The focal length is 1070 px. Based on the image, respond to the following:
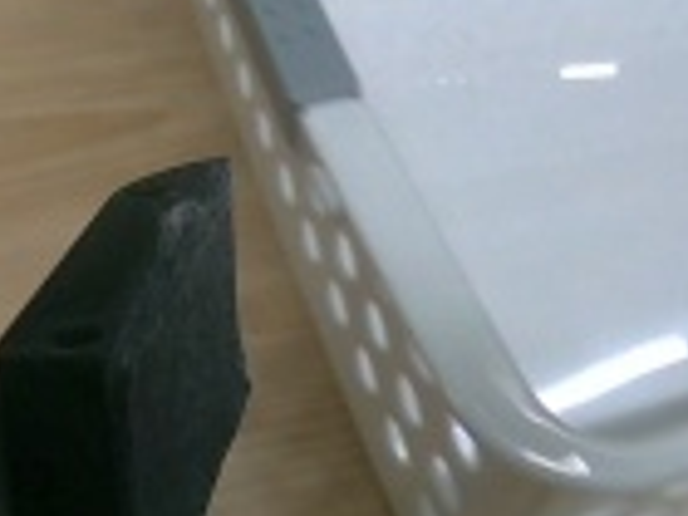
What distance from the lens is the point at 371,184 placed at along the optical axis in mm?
144

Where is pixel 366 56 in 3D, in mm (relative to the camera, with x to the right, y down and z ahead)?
(6, -52, 275)

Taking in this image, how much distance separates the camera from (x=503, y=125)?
0.879 feet

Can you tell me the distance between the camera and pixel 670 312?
24.2 centimetres

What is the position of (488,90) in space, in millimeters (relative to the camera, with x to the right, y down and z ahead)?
(38, -44, 274)

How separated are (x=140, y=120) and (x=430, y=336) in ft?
0.46

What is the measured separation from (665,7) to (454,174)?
0.320 ft

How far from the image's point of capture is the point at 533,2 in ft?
0.97

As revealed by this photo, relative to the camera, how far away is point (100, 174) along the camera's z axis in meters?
0.24

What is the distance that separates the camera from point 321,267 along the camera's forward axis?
20.5 cm

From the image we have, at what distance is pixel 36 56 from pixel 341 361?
0.11 meters

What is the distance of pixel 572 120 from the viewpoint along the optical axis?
27.2 centimetres

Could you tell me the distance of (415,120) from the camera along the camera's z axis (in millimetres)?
264

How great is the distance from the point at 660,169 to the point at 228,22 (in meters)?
0.12

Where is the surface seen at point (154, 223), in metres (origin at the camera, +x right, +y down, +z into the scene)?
(-0.016, -0.003, 0.091)

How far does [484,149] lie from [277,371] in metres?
0.08

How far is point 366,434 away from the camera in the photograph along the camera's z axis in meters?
0.21
